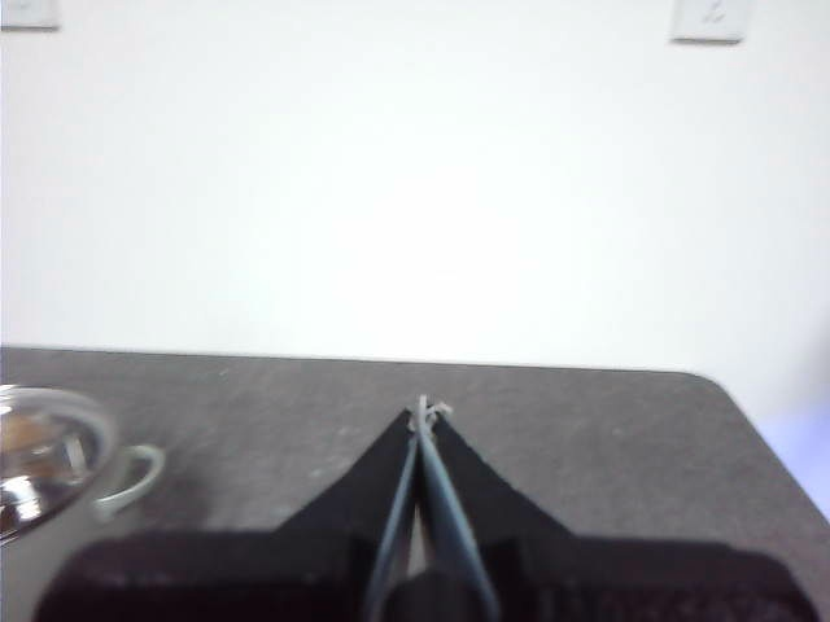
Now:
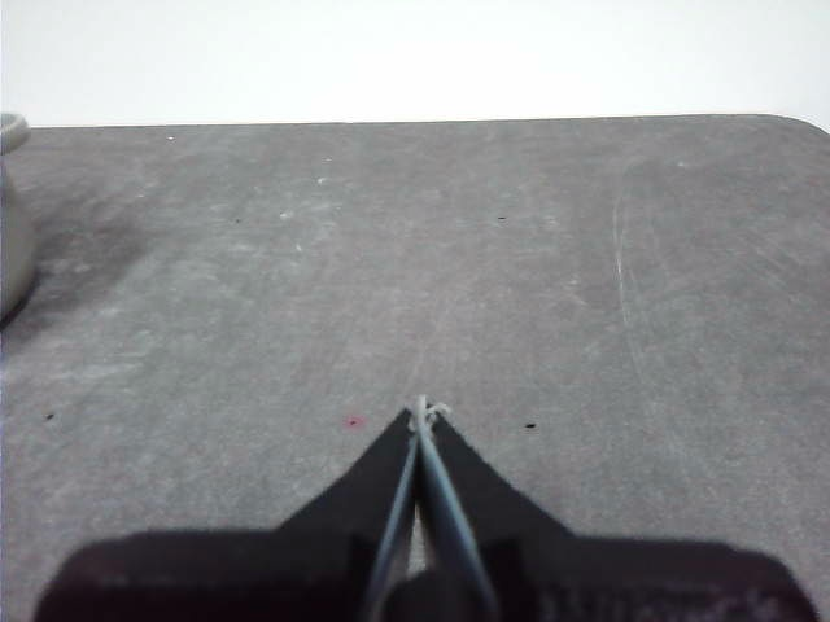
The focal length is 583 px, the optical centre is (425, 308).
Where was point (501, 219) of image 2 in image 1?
hidden
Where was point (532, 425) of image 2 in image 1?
out of view
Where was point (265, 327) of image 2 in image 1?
hidden
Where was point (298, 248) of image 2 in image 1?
hidden
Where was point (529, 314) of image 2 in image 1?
hidden
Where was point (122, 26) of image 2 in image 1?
[199, 287]
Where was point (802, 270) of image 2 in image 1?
hidden
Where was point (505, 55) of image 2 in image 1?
[489, 322]
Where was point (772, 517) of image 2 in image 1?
out of view
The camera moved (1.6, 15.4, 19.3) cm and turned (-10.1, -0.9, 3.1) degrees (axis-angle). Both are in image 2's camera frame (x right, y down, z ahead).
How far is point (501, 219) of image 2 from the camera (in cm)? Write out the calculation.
Same point in image 1: hidden, so can't triangulate
Estimated depth ≈ 48.5 cm
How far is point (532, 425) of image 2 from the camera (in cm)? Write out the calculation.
Same point in image 1: out of view, so can't triangulate
Estimated depth ≈ 28.9 cm
